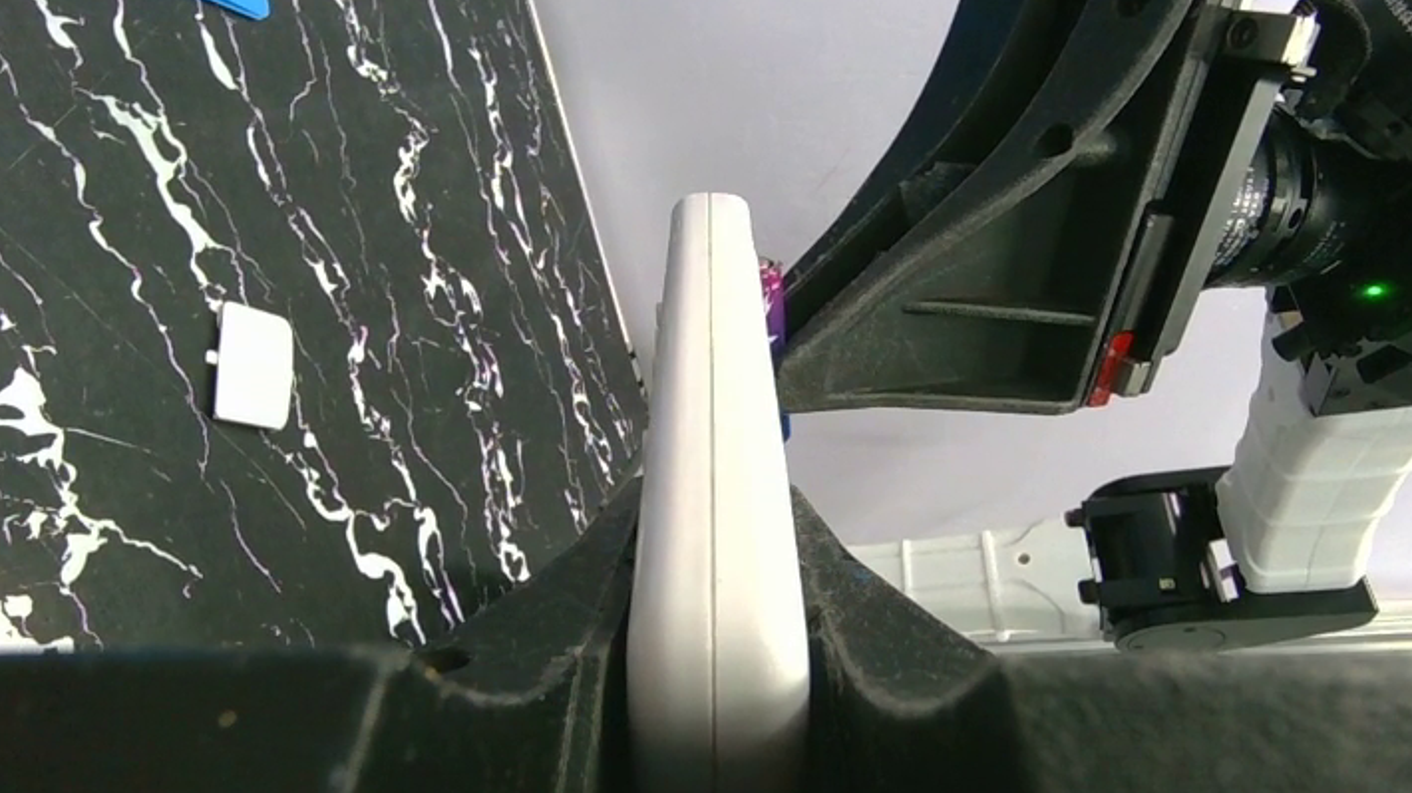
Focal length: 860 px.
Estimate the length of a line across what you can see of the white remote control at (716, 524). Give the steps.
True size ≈ 1.6 cm
Endpoints: (637, 524), (792, 524)
Apparent size = 792 − 637 = 155 px
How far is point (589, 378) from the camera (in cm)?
68.3
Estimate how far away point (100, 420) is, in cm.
29.2
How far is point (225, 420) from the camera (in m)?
0.341
